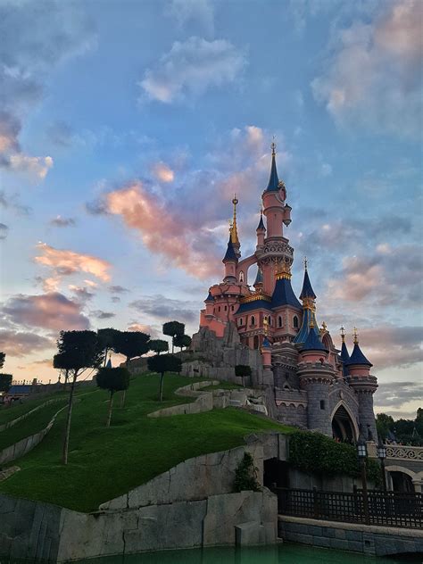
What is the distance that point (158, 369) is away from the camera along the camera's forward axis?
136ft

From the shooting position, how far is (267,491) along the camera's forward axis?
2222 centimetres

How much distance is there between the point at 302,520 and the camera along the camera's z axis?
21.8m

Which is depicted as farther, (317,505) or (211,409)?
(211,409)

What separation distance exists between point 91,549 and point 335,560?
387 inches

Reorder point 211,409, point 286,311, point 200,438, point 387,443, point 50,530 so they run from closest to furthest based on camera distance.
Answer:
point 50,530
point 200,438
point 211,409
point 387,443
point 286,311

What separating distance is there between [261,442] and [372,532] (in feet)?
22.5

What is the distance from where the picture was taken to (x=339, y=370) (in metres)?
67.8

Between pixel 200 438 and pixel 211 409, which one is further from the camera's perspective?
pixel 211 409

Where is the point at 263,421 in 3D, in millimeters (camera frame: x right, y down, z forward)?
(3833, 10255, 33531)

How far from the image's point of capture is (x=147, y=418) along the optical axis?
29.7m

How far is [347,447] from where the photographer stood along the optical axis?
2711 cm

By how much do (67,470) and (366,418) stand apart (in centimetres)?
5300

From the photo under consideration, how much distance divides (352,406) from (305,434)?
1524 inches

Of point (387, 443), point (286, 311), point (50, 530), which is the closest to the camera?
point (50, 530)

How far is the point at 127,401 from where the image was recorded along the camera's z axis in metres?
38.8

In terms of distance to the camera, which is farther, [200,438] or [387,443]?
[387,443]

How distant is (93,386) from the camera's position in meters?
56.9

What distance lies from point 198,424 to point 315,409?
102 feet

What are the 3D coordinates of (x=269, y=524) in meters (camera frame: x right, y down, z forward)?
(2.77, 11.46, 21.61)

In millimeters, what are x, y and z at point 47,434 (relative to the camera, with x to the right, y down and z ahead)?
(-10769, 10006, 30031)

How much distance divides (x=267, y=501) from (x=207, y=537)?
3.85 m

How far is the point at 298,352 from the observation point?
6175cm
